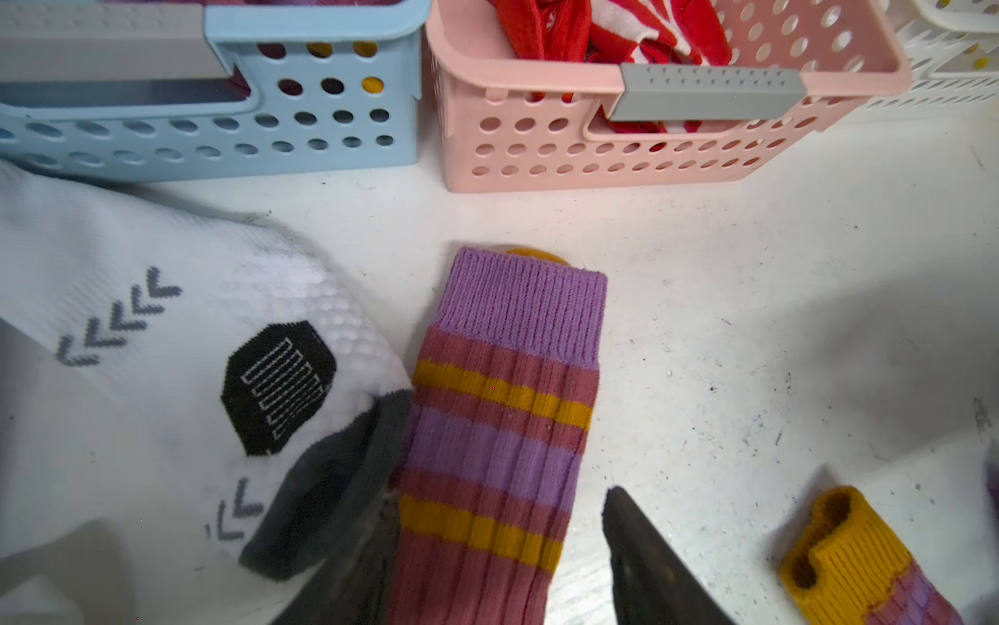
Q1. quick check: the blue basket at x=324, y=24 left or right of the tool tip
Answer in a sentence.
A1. For alignment with the blue basket at x=324, y=24, the direction of travel is left.

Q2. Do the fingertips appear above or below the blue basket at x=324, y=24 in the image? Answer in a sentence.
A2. The fingertips appear below the blue basket at x=324, y=24 in the image.

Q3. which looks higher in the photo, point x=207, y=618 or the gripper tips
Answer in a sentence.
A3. The gripper tips are higher in the photo.

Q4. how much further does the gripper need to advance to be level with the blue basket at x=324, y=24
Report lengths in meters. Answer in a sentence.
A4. Moving straight along its axis, the tool tip reaches the level of the blue basket at x=324, y=24 after 0.066m.

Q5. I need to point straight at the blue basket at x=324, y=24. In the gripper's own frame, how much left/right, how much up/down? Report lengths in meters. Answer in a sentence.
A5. To center the blue basket at x=324, y=24 on the tool axis, the gripper moves 0.051m to the left and 0.111m up.

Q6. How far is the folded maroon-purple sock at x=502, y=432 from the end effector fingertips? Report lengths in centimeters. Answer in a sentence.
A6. The gap from the gripper tips to the folded maroon-purple sock at x=502, y=432 is around 5.5cm.

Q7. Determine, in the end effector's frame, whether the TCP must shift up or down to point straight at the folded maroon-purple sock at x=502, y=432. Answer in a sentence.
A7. In the gripper's frame, pointing straight at the folded maroon-purple sock at x=502, y=432 requires the gripper to move down.

